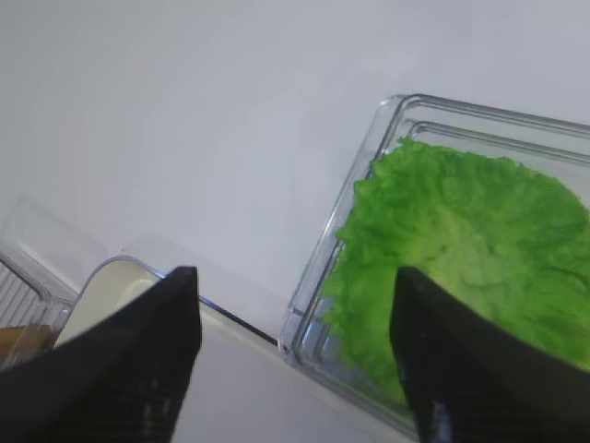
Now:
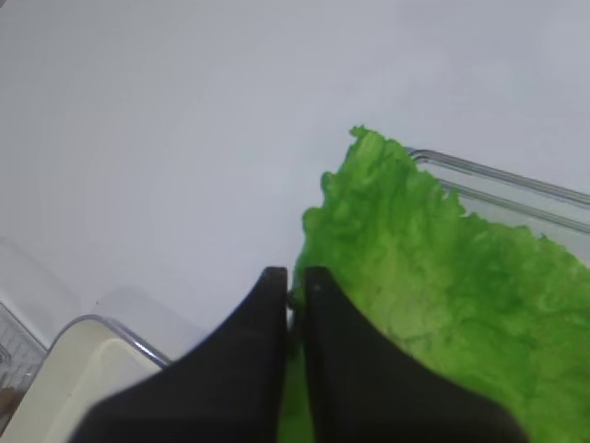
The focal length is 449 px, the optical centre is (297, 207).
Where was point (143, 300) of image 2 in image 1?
[167, 244]
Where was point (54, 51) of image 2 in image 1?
[62, 21]
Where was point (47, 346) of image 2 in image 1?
[78, 290]
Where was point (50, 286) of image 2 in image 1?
[76, 238]
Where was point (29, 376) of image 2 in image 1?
[65, 312]
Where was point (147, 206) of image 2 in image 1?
[165, 160]
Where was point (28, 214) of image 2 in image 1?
[48, 175]
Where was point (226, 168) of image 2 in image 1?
[239, 122]
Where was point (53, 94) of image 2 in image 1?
[64, 63]
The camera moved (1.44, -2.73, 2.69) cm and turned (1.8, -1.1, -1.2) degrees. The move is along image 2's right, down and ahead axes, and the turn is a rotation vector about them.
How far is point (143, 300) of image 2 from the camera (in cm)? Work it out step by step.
Match in image 1: (167, 244)
Lens distortion: small
Without the rotation = (167, 244) rotated by (-1.8, 1.1, 1.2) degrees = (175, 255)
Shift in y = 255 - 300 = -45 px
Pixels from centre = 255 - 207 = 48 px
Depth = (focal length · move down - pixels from centre · move ahead) / shift = (449 · (-2.73) - 48 · 2.69) / (-45) = (-1225.77 - 129.12) / (-45) = -1354.89 / (-45) = 30.1 cm
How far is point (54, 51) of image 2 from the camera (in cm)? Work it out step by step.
Match in image 1: (62, 21)
Lens distortion: small
Without the rotation = (62, 21) rotated by (-1.8, 1.1, 1.2) degrees = (79, 34)
Shift in x = 79 - 54 = 25 px
Pixels from centre = 79 - 297 = -218 px
Depth = (focal length · move right - pixels from centre · move ahead) / shift = (449 · 1.44 - (-218) · 2.69) / 25 = (646.56 - (-586.42)) / 25 = 1232.98 / 25 = 49.3 cm
